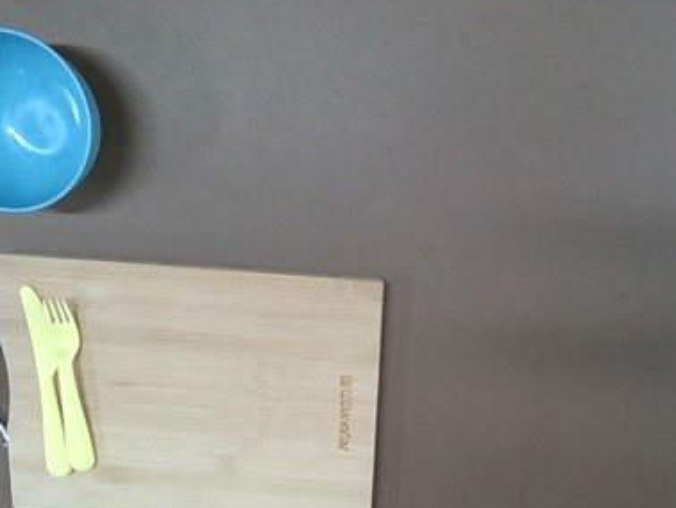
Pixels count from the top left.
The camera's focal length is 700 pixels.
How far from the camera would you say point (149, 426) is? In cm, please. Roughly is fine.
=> 63 cm
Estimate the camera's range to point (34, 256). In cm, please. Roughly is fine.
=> 62 cm
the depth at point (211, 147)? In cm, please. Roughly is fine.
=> 59 cm
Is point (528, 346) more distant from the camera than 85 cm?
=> No
